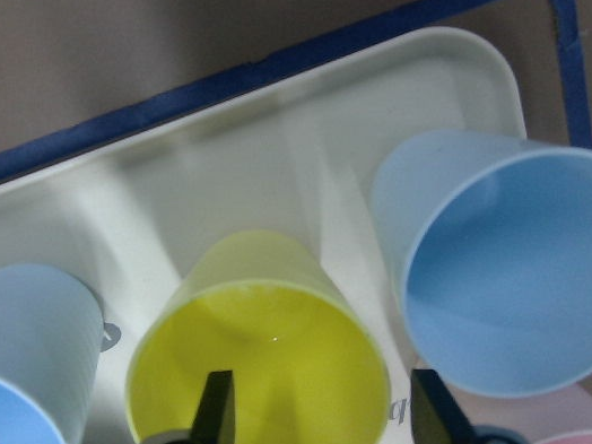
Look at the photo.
est. distance the spot at (x=140, y=251) to the spot at (x=130, y=325) (centimeters): 3.7
est. distance the spot at (x=382, y=283) to the spot at (x=501, y=60) (centimeters): 10.3
est. distance the spot at (x=196, y=75) to the spot at (x=316, y=51) (centimeters): 4.8
the spot at (x=140, y=251) distance to camera (centimeters): 22.2
closer to viewer the spot at (x=316, y=51) vs the spot at (x=382, y=283): spot at (x=316, y=51)
deeper object, the spot at (x=130, y=325) vs the spot at (x=196, y=75): spot at (x=130, y=325)
the spot at (x=329, y=313) depth (from camera) (centimeters): 20.6
